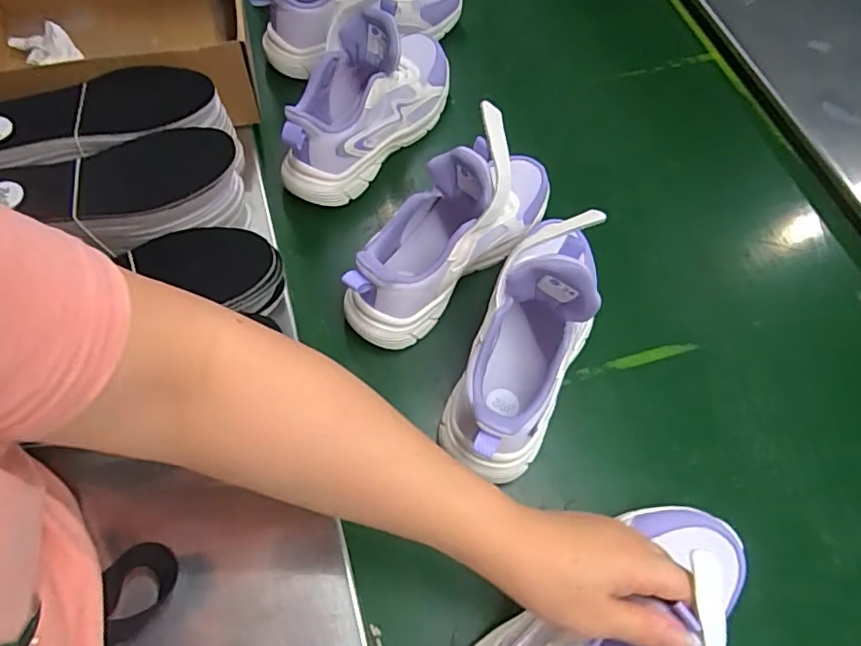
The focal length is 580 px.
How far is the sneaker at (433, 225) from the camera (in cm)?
48.9
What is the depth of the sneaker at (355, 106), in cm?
56.1
